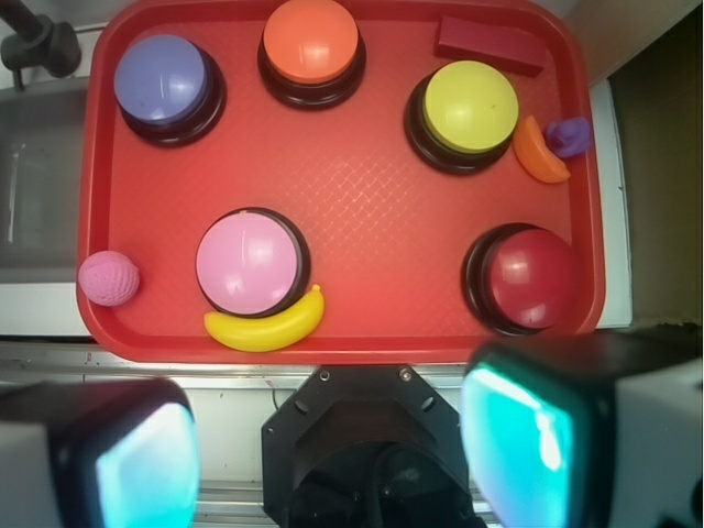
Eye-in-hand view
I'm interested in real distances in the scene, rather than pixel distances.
The distance separating point (91, 99) and point (333, 241) is roughly 222 millimetres.
The depth of point (380, 54) is 293 millimetres.
The direct distance between point (265, 157) and point (556, 171) works out to 230 millimetres.
Point (91, 99) sits 270 millimetres from the camera.
Point (265, 157) has a depth from the camera of 287 millimetres.
The picture puts point (333, 241) at a depth of 285 millimetres.
